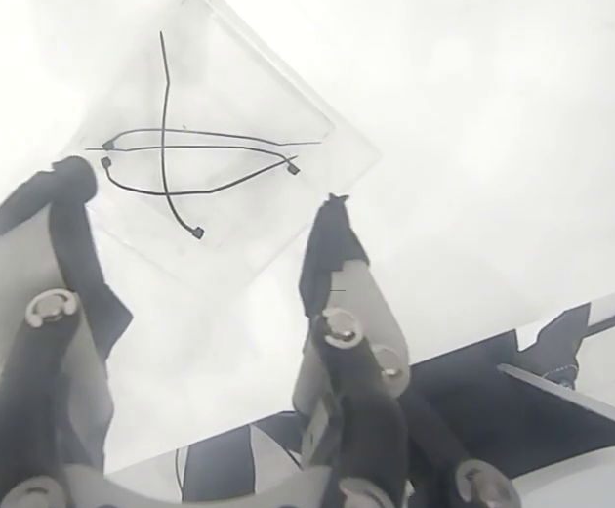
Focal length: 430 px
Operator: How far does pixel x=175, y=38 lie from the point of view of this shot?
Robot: 16.3 centimeters
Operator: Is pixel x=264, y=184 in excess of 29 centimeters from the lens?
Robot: no
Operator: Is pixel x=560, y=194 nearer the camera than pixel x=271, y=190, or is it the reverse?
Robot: pixel x=271, y=190
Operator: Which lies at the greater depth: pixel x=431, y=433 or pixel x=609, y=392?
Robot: pixel x=609, y=392
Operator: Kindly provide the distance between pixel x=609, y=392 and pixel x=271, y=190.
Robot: 164.3 centimeters
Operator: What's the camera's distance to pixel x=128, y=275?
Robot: 21.2 centimeters
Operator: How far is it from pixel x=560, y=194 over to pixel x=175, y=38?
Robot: 20.3 centimeters
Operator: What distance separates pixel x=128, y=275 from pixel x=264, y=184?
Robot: 8.4 centimeters
